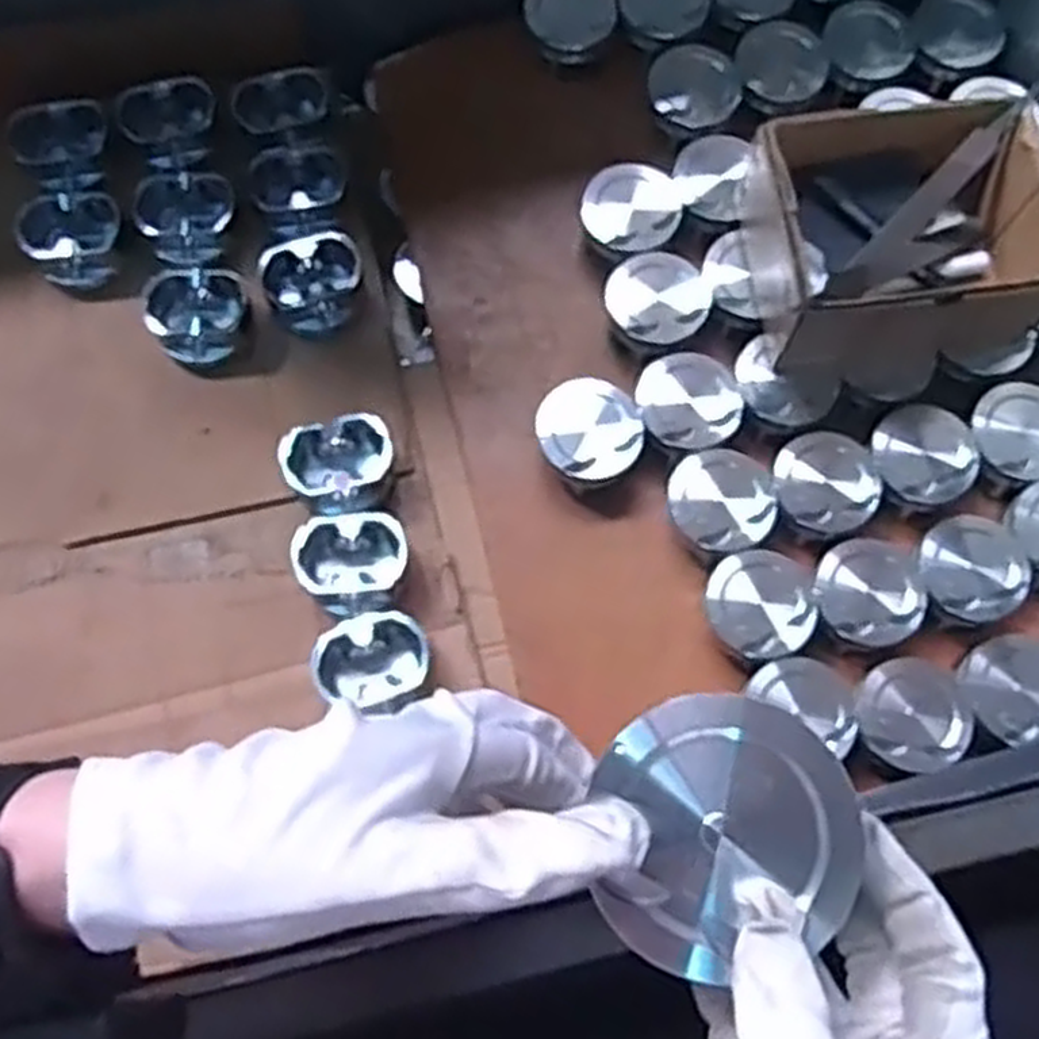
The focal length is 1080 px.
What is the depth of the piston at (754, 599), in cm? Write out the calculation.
Opposite edges: (760, 548), (760, 664)
True size ≈ 8.1 cm
Apparent size = 664 − 548 = 116 px
Distance from the camera = focal length × true size ÷ apparent size = 1080 × 8.1 ÷ 116 = 75.4 cm
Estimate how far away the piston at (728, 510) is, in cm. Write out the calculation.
Opposite edges: (666, 504), (778, 505)
True size ≈ 8.1 cm
Apparent size = √((778 − 666)² + (505 − 504)²) = 112 px
Distance from the camera = focal length × true size ÷ apparent size = 1080 × 8.1 ÷ 112 = 78.1 cm
